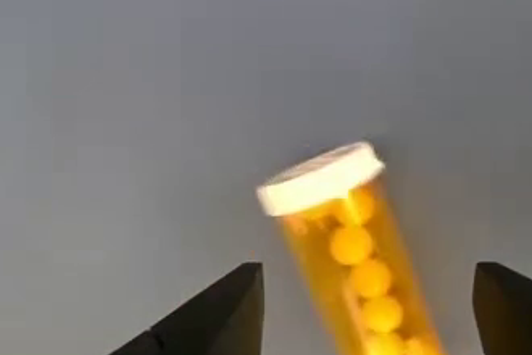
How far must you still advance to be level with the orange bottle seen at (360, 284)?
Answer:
0.7 cm
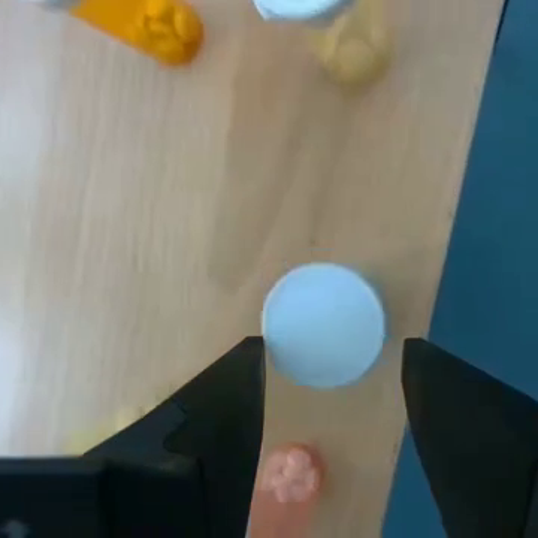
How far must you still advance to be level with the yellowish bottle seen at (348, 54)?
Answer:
6.1 cm
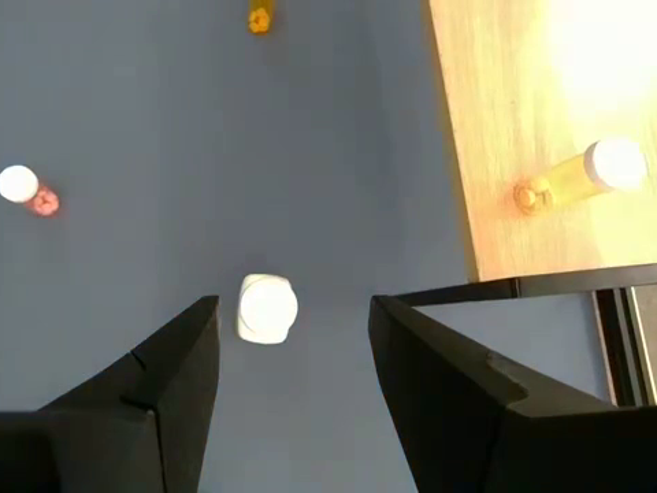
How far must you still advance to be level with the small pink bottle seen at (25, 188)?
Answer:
22.0 cm
